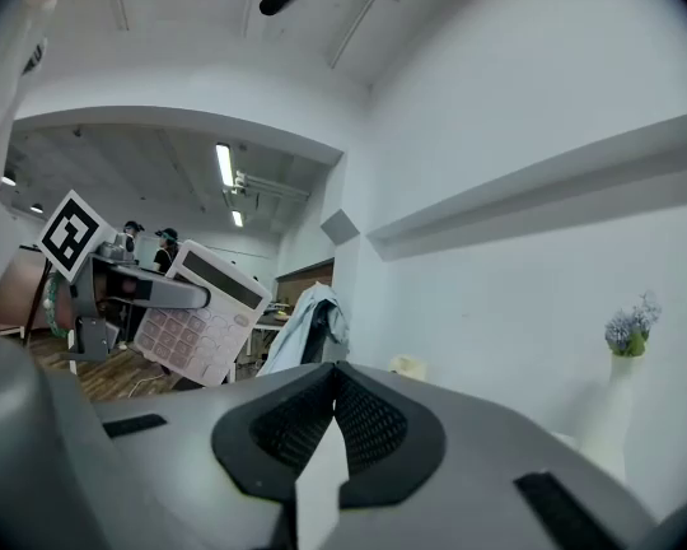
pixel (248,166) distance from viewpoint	3.1 m
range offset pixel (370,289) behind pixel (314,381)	1.1 m
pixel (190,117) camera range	0.9 m
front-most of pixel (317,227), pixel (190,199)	Pixel (317,227)
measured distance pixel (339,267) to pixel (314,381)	1.4 m
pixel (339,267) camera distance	1.4 m
